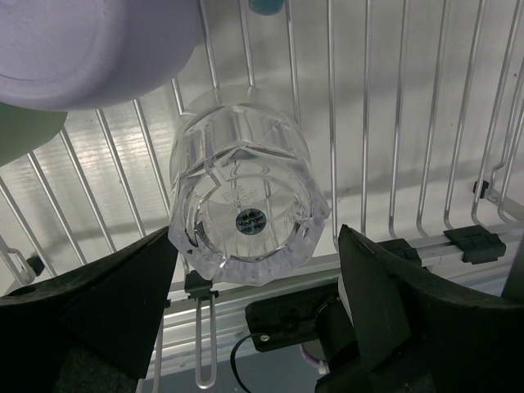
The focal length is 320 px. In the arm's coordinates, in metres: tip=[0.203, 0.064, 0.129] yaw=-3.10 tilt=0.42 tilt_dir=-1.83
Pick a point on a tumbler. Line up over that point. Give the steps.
Tumbler: pixel (246, 205)
Where the gripper would land: (257, 234)
Gap right in the image ≈ -0.005 m
Gap up in the image ≈ 0.020 m
Image right, in the arm's axes = (cos(yaw), sin(yaw)) = (cos(-3.10), sin(-3.10)) = (-0.999, -0.042)
Image up, in the arm's axes = (-sin(yaw), cos(yaw)) = (0.042, -0.999)
Move = gap right × image right + gap up × image up = -0.005 × (-0.999, -0.042) + 0.020 × (0.042, -0.999) = (0.006, -0.020) m
Target = tip + move = (0.203, 0.064) + (0.006, -0.020) = (0.209, 0.044) m
Distance to move = √(0.006² + (-0.020)²) = 0.021 m
Lined up to begin with (within 0.02 m)? 0.021 ≥ 0.02, so no
